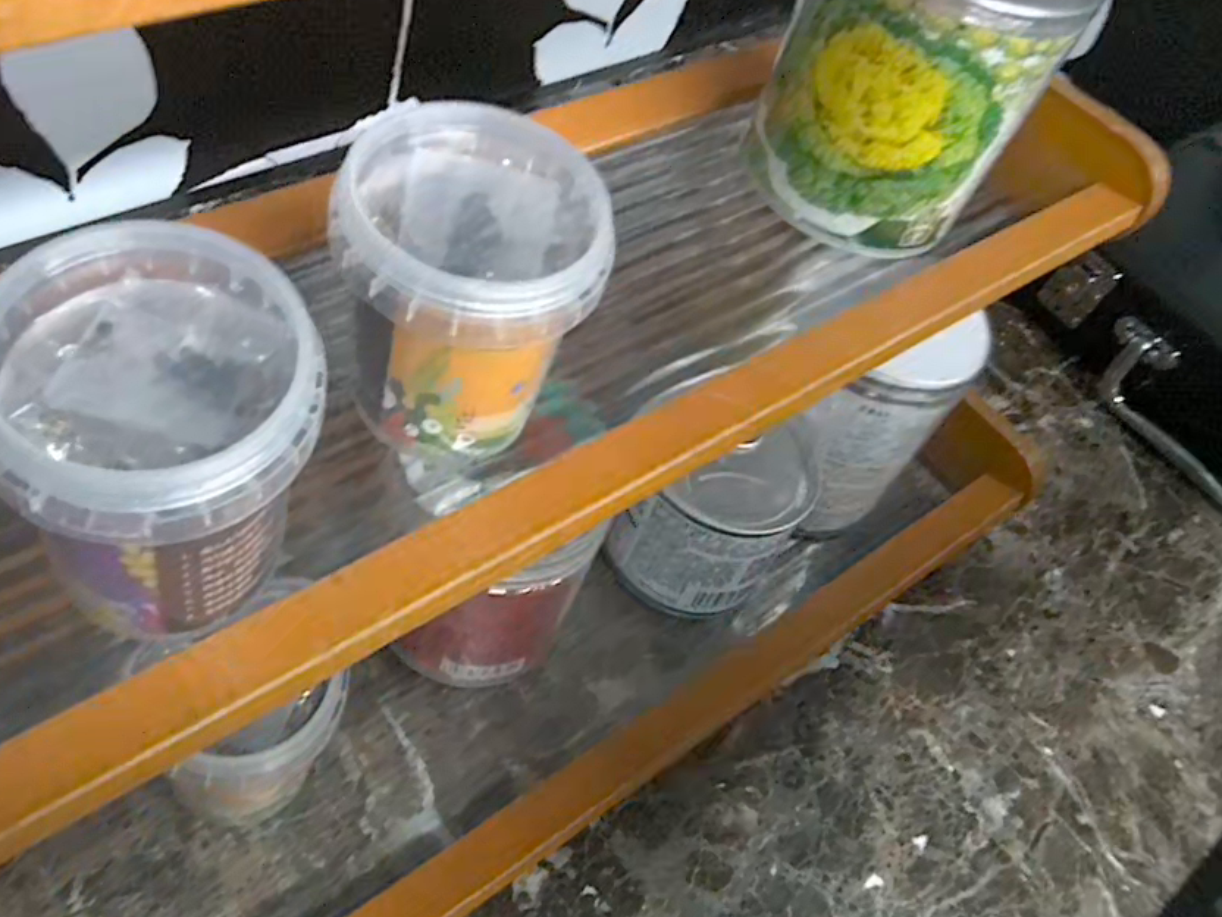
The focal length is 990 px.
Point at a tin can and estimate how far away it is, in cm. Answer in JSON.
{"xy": [698, 540], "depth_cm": 38.4}
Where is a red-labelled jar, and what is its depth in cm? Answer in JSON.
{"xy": [483, 644], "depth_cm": 36.6}
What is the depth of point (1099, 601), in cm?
48.5
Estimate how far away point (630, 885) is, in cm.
37.2
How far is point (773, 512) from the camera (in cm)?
38.5
